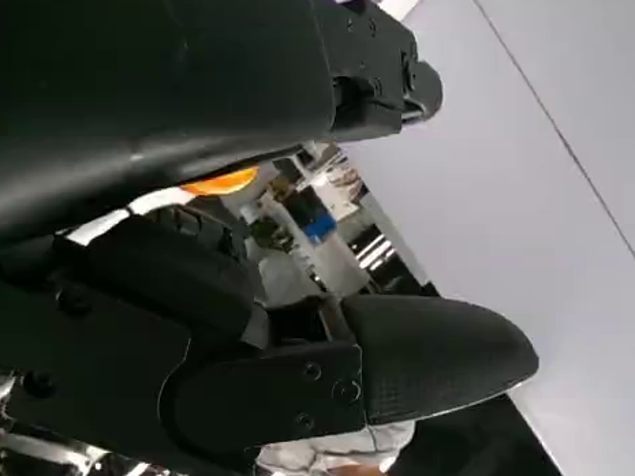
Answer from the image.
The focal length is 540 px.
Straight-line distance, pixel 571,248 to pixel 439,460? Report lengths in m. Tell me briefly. Straight-line distance, pixel 571,248 to pixel 439,460: 2.61 meters.
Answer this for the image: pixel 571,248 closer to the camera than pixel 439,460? Yes.
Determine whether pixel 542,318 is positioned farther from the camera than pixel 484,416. No.
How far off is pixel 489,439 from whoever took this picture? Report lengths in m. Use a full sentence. Measured from the camera, pixel 489,439 is 2.76 meters away.
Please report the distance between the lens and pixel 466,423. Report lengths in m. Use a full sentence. The camera is separated from pixel 466,423 by 2.93 meters.
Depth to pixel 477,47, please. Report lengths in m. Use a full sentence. Pixel 477,47 lies at roughly 0.62 meters from the camera.
